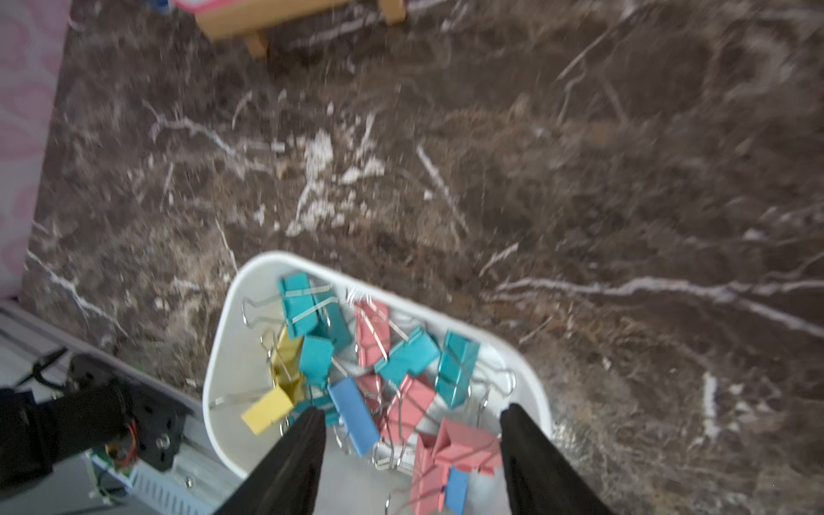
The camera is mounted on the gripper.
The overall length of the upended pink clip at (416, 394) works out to 5.3cm.
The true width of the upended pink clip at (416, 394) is 2.7cm.
